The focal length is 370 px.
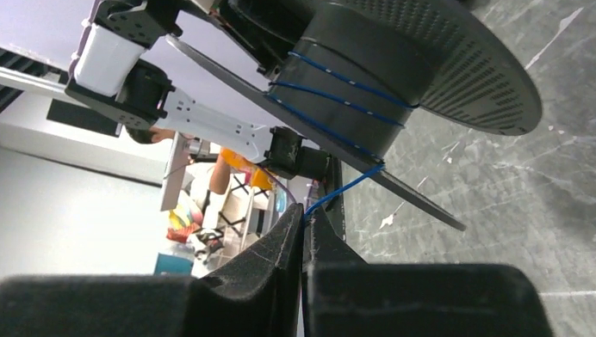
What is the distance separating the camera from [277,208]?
1108 millimetres

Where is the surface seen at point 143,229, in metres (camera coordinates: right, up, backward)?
(-1.353, -0.541, -3.368)

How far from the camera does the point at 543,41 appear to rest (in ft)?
1.01

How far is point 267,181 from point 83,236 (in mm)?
2572

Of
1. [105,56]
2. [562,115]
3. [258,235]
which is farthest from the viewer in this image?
[258,235]

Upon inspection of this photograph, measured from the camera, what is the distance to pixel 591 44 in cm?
26.3

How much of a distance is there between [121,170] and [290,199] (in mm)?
3065

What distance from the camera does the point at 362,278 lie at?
3.3cm

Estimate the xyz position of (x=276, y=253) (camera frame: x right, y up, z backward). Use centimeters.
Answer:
(-0.5, -2.1, -9.2)

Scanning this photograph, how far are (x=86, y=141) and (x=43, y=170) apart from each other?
466 millimetres

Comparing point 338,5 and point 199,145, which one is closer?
point 338,5

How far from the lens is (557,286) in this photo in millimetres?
243

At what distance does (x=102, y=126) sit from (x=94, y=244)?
2.34 metres

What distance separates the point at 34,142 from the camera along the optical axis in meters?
3.42

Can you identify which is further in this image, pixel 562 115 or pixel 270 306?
pixel 562 115

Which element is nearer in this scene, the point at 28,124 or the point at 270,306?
the point at 270,306

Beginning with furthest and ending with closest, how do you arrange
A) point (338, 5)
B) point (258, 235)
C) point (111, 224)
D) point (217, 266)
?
point (111, 224) → point (217, 266) → point (258, 235) → point (338, 5)

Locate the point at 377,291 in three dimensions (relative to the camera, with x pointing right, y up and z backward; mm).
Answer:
(7, -11, -32)

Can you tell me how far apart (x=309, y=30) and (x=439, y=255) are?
0.27 metres

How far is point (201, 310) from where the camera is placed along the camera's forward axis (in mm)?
37

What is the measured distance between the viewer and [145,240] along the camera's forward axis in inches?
130.38

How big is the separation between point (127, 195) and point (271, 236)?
3.78 meters

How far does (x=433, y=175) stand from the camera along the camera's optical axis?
417mm
